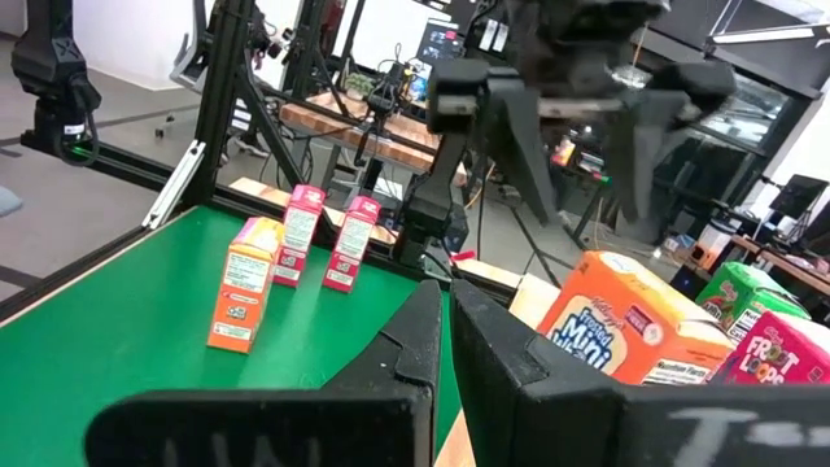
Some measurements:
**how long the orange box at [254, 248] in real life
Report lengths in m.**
Around 0.14 meters, longest side.

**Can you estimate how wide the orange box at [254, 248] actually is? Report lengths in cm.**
4 centimeters, roughly.

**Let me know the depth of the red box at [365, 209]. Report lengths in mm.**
Approximately 583 millimeters.

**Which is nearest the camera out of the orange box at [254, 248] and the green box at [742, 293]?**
The green box sits closer.

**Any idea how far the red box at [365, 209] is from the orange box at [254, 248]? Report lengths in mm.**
About 213 millimeters, straight-line.

